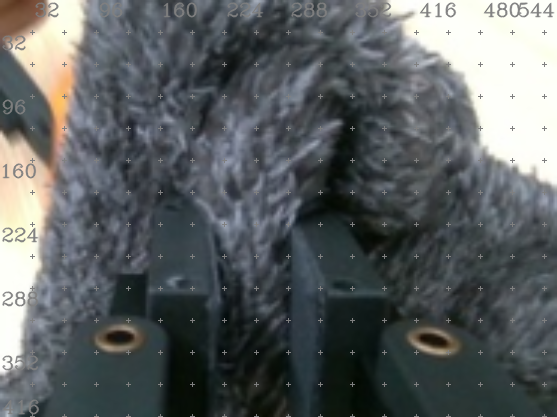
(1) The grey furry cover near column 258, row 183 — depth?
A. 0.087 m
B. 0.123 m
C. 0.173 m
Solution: A
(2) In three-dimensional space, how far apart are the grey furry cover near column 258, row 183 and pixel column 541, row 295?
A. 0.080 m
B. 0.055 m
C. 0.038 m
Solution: B
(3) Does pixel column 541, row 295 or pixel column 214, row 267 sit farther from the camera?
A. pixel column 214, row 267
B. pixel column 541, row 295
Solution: B
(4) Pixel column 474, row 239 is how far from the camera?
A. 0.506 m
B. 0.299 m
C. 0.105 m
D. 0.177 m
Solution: C
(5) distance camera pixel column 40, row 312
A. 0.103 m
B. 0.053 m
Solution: A
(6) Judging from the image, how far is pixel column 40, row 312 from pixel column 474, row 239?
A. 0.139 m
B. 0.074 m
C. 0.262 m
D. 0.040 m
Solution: B
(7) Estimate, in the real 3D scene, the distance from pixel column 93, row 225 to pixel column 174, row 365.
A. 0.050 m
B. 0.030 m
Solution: B
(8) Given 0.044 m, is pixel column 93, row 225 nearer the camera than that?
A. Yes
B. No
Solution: B
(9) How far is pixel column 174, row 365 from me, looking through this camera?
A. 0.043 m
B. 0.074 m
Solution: B
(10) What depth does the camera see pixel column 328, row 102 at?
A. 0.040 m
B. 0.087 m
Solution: B
